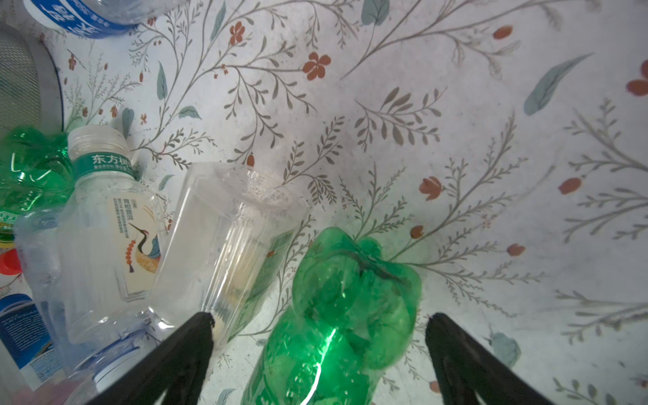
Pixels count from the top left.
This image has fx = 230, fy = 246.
> How far laterally do the gripper fingers have to travel to be aligned with the bottle at pixel <93, 19> (cm)?
left by 19.3 centimetres
> In the wrist camera's image, what's the vertical gap between the bottle at pixel <93, 19> and the gripper's pointing direction (cm)?
up by 12.9 centimetres
> What's the remaining forward stroke to the bottle at pixel <93, 19> (cm)?
approx. 16.8 centimetres
